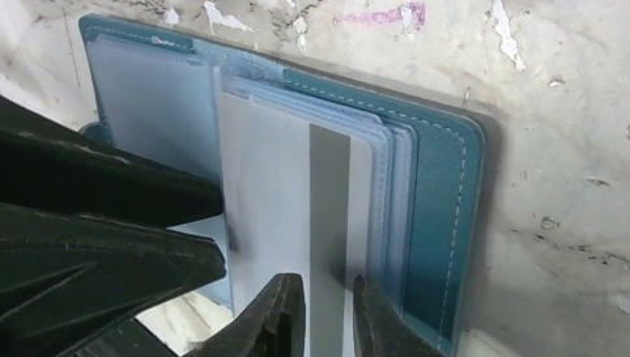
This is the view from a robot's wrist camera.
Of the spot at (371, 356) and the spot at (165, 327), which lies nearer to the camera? The spot at (371, 356).
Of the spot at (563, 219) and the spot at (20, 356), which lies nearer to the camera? The spot at (563, 219).
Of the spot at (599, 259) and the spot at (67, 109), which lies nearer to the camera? The spot at (599, 259).
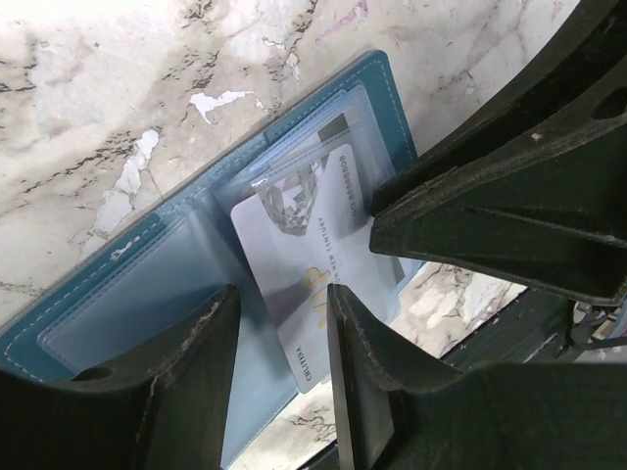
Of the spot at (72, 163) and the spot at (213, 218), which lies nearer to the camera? The spot at (72, 163).
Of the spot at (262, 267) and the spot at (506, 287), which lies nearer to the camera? The spot at (262, 267).
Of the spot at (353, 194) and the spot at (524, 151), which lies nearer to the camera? The spot at (524, 151).
